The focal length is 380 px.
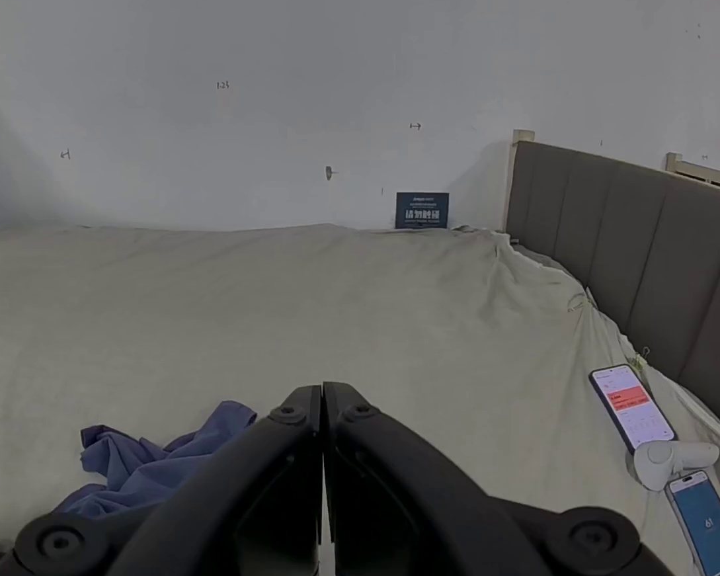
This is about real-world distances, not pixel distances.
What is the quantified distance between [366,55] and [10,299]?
116.3cm

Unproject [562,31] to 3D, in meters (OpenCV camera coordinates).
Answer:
(0.731, -0.842, 0.969)

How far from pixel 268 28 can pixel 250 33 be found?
2.28 inches

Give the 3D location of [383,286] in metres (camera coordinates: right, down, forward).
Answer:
(0.050, -0.004, 0.794)

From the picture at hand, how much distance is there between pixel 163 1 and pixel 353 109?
2.408 feet

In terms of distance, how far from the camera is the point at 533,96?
1073 millimetres

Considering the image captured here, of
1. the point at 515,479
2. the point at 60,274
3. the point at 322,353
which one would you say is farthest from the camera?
the point at 60,274

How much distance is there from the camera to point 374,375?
0.540m

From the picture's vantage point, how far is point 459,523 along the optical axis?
0.056m

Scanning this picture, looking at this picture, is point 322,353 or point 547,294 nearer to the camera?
point 322,353

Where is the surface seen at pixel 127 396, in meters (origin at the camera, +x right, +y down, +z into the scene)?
(-0.315, 0.163, 0.447)

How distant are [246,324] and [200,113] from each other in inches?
30.57

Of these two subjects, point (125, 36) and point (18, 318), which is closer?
point (18, 318)

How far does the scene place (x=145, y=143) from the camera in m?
1.038

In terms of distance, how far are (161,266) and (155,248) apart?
0.473 ft

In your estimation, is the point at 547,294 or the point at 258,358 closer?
the point at 258,358

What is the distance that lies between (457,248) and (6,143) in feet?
5.644

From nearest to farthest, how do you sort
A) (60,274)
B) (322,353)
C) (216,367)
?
(216,367)
(322,353)
(60,274)

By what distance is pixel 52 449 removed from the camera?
1.101ft

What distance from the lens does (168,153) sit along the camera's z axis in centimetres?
106.2

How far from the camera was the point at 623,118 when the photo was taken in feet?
3.662

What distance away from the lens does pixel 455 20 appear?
3.115ft

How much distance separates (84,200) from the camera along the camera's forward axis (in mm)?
1097
